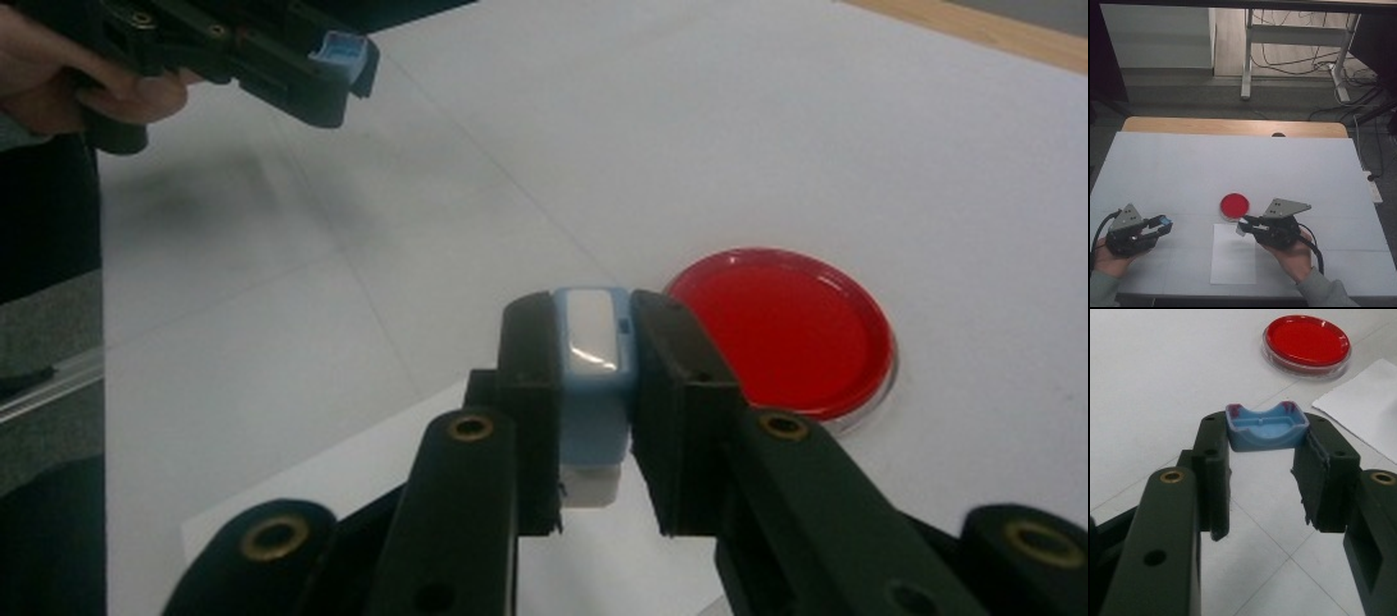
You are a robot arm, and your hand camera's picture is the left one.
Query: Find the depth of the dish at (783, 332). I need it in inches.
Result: 7.6
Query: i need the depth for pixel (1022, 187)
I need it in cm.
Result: 24.9
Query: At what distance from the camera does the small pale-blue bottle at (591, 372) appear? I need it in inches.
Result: 3.4
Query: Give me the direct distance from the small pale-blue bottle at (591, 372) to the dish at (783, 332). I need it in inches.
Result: 5.1
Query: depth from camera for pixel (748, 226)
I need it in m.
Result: 0.250
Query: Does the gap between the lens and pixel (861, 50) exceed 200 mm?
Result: yes
